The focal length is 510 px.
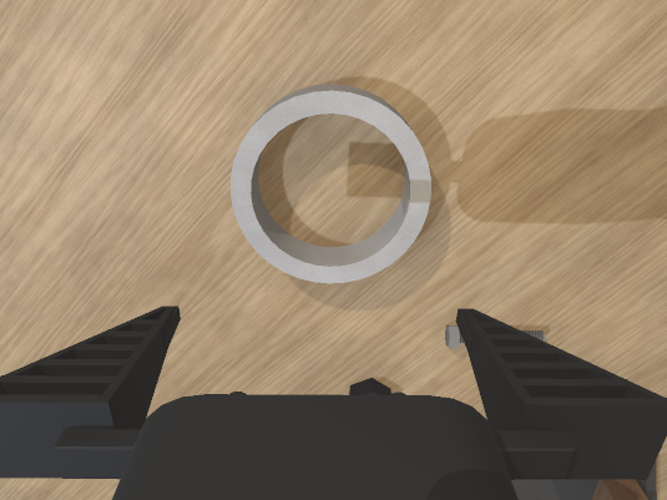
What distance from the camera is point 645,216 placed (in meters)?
0.27

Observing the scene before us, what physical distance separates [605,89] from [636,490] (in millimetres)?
264

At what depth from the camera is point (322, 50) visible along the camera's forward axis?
239mm

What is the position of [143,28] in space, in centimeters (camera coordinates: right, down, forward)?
(-8.7, -10.2, 23.5)

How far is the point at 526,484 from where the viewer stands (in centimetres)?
35.1

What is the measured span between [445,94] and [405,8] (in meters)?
0.04

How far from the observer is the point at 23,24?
0.23 m

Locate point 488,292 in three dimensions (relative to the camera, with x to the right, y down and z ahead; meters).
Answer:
(0.088, 0.024, 0.291)

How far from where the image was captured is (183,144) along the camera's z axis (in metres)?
0.26

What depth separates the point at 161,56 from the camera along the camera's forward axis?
0.788 feet

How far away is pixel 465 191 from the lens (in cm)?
26.6

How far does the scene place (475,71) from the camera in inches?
9.52

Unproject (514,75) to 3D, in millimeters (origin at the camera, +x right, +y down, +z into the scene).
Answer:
(85, -83, 242)

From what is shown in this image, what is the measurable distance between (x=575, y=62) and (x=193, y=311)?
9.38 inches

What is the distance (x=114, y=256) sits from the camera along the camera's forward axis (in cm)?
28.4
